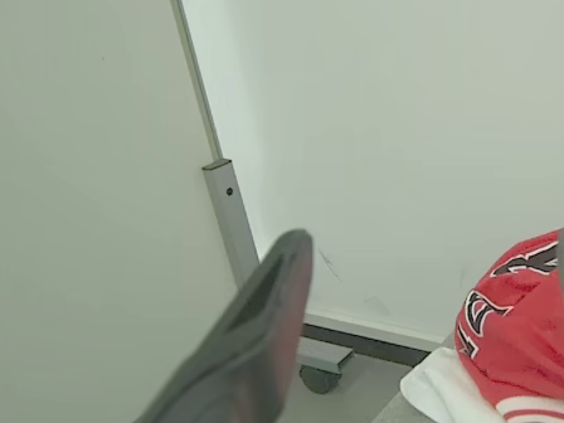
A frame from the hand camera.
Query: Depth reading at the garment located at (526, 329)? Give it in m.
Result: Approximately 0.332 metres.
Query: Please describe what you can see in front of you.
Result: A large pale panel fills the left side, with a grey metal post and a caster near it, in front of a plain pale wall. At the lower right there is red fabric with black and white lettering, next to some white fabric. A dark, blurry gripper finger reaches in from the bottom.
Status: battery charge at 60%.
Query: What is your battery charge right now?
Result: It's at 60%.
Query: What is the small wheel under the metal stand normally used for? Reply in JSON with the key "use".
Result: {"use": "letting the stand be rolled across the floor"}
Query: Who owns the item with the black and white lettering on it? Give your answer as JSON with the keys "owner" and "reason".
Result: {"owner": null, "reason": "I can't tell from the photo who it belongs to"}
